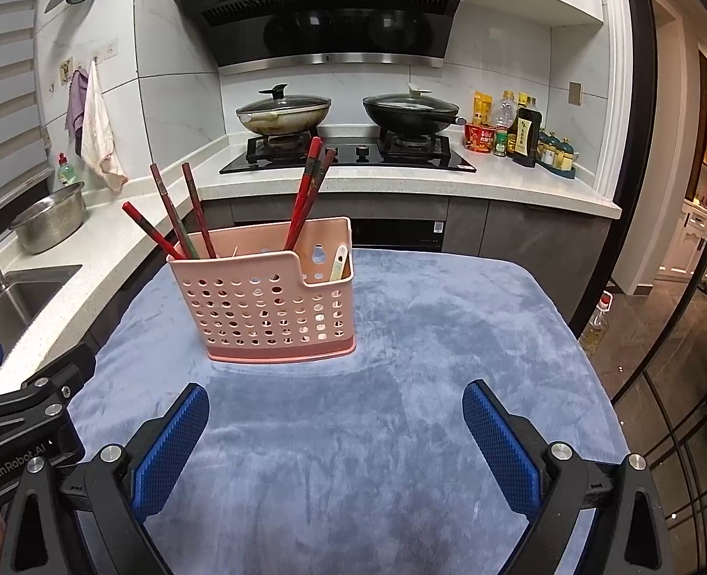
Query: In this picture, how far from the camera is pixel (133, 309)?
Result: 44 cm
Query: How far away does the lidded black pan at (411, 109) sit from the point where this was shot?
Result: 83 cm
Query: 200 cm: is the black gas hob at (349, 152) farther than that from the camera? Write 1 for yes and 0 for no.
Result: 0
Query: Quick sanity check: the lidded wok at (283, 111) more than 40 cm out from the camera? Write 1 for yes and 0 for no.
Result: 1
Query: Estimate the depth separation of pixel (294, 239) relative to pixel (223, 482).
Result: 8 cm
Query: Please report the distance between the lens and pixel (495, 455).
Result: 8 cm
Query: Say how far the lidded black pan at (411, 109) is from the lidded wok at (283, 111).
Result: 38 cm
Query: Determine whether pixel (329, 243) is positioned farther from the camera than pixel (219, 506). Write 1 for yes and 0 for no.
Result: 1
